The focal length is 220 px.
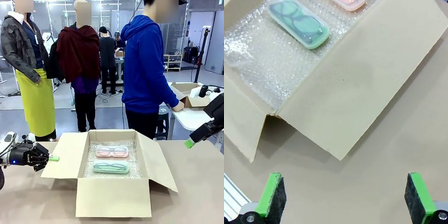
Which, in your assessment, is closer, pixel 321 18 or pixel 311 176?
pixel 311 176

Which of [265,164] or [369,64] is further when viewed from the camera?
[265,164]

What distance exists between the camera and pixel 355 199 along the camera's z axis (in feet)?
1.20

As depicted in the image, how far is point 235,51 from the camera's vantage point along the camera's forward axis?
1.437 feet

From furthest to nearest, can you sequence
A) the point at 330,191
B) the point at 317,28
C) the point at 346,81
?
the point at 317,28, the point at 330,191, the point at 346,81

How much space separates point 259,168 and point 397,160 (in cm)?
26.4

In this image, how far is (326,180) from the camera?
377mm

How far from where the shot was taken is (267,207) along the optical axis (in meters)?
0.10

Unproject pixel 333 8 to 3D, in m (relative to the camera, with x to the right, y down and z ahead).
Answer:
(-0.009, -0.218, 0.423)

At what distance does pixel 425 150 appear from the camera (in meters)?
0.36

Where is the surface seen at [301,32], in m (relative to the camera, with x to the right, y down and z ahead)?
(-0.070, -0.157, 0.403)

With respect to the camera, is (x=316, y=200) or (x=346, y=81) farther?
(x=316, y=200)

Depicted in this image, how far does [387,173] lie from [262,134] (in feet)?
0.81

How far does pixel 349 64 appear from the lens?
0.33 meters

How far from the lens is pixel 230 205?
39.1 cm

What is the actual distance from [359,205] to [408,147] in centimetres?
13.7

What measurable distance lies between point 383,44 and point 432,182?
0.26 meters

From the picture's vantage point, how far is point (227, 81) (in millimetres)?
317

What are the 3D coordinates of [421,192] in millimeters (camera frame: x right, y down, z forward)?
(48, 46, 110)

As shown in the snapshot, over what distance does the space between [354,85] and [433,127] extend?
0.547ft

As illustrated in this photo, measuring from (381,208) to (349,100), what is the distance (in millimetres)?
199

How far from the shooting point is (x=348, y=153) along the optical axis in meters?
0.38

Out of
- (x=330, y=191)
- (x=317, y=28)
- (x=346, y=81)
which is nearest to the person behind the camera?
(x=346, y=81)
